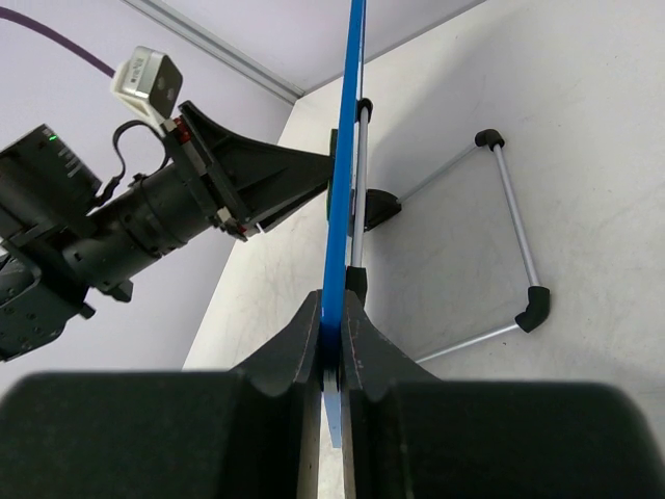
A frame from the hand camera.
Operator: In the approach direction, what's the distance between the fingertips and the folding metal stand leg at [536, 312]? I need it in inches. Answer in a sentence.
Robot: Ignoring sideways offset, the folding metal stand leg at [536, 312] is ahead of the fingertips along the gripper's pointing direction by 1.3 inches.
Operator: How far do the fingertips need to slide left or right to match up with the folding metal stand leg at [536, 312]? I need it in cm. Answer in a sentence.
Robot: The off-center distance of the folding metal stand leg at [536, 312] from the gripper centerline is 11.1 centimeters right.
